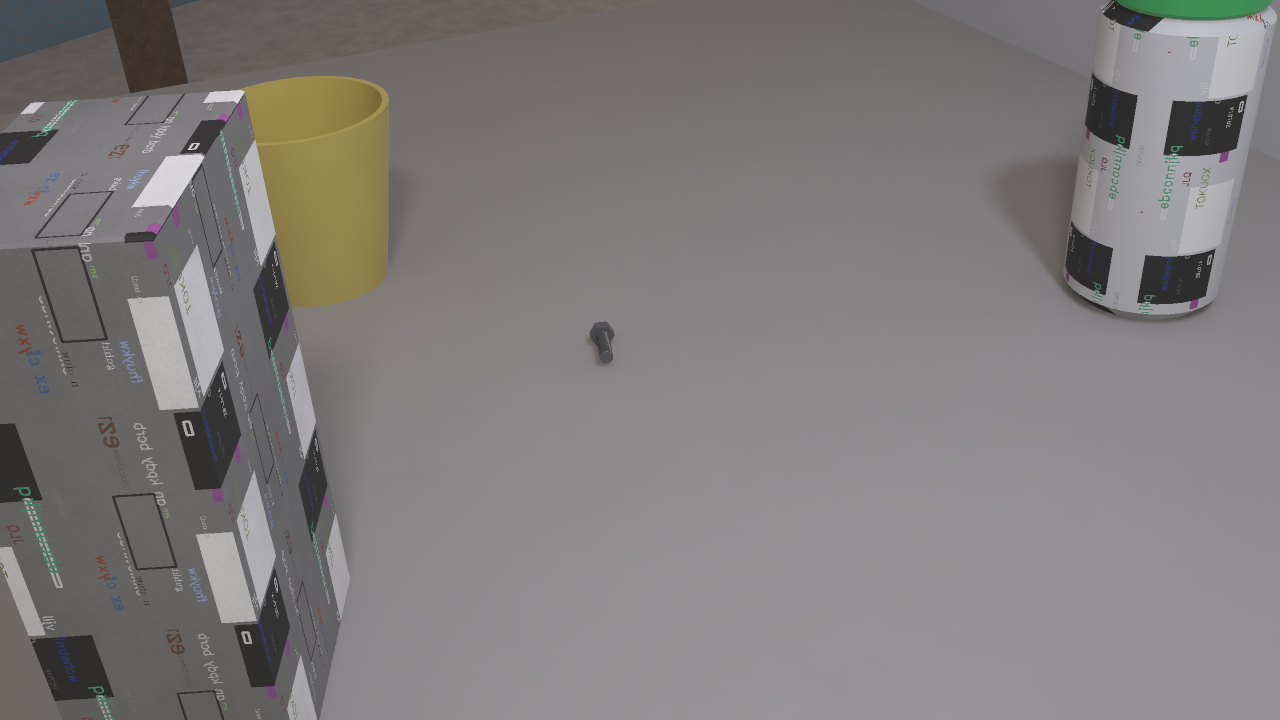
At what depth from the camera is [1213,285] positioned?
56.5cm

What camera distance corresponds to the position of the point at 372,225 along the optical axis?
0.612 m

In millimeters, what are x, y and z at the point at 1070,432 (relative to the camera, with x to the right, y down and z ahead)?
(167, 28, 502)

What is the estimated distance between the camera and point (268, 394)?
36.0cm

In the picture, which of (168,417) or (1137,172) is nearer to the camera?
(168,417)

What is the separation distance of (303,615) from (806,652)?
0.510 ft

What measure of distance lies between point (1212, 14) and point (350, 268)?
0.386m

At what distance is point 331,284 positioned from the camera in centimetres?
61.2

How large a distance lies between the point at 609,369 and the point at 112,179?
0.280 meters

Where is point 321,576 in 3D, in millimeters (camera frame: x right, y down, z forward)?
(-100, 68, 407)

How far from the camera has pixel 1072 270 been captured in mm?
584

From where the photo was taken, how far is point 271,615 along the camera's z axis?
0.348 m

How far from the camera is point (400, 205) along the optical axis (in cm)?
71.3

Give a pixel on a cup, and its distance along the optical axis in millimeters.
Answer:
[325,182], 579 millimeters

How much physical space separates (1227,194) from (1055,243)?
10.7 centimetres

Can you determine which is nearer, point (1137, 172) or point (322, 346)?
point (1137, 172)

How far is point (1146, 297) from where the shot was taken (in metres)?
0.560

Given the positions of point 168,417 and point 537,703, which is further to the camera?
point 537,703
